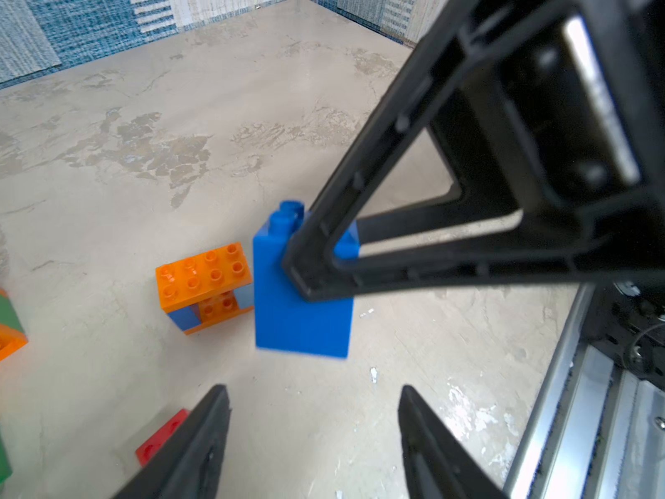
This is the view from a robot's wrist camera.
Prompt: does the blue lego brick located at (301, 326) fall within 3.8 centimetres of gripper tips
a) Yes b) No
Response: a)

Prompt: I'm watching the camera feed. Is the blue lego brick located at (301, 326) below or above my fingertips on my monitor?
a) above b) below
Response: a)

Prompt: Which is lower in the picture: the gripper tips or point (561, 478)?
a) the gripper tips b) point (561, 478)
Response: b)

